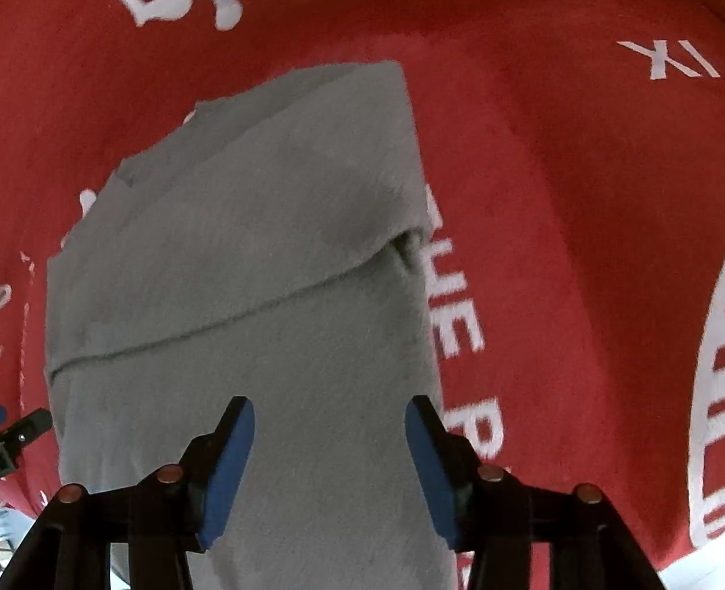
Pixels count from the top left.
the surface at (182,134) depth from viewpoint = 25.9 centimeters
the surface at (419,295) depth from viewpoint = 15.3 centimeters
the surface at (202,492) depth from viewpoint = 6.7 centimeters
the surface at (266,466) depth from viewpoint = 15.6 centimeters
